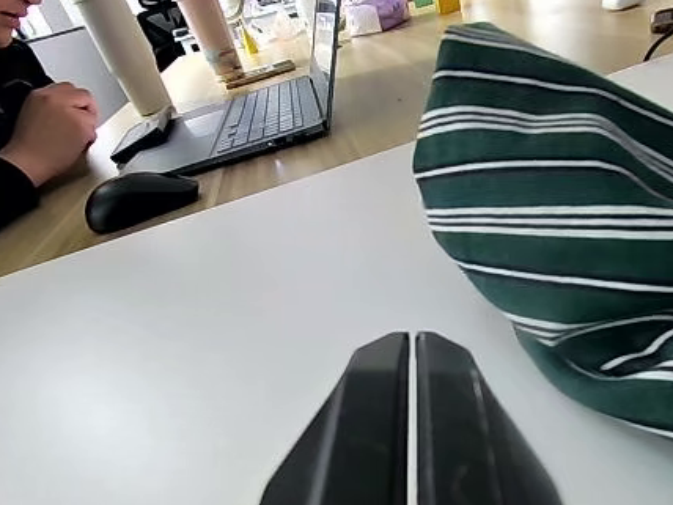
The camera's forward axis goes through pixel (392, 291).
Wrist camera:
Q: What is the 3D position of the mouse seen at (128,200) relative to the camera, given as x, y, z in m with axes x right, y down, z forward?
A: (-0.231, -0.084, 0.415)
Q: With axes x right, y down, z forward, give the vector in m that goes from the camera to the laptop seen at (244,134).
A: (-0.168, -0.184, 0.536)
